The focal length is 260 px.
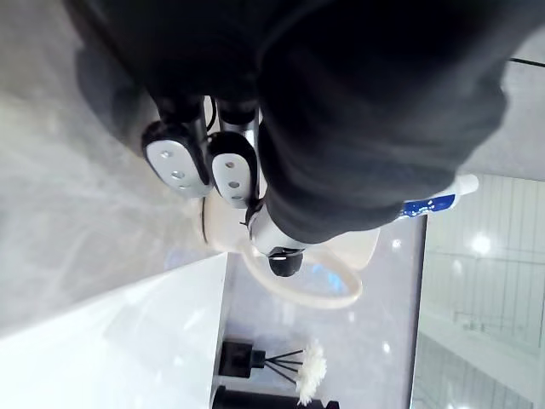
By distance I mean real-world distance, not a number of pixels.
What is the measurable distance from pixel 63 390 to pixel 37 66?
23.2 cm

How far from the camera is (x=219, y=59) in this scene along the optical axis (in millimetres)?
69

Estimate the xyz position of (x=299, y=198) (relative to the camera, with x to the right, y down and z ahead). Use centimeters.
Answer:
(0.5, -0.4, 7.5)

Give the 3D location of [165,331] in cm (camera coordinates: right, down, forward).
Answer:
(-11.5, 11.8, 25.3)

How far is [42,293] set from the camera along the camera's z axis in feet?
0.287

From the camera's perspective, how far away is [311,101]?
55mm

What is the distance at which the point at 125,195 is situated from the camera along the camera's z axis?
0.365ft

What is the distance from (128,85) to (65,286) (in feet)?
0.265

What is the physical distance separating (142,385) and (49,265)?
224 millimetres

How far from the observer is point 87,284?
4.30 inches

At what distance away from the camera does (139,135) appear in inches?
4.28

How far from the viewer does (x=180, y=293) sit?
0.258 metres

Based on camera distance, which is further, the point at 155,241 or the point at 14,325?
the point at 155,241

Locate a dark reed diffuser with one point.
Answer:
(255, 363)

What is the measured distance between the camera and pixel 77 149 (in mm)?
83

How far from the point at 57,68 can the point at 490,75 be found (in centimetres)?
10.7

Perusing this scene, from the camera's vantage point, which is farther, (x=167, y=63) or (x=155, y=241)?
(x=155, y=241)

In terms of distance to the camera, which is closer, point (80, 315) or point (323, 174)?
point (323, 174)
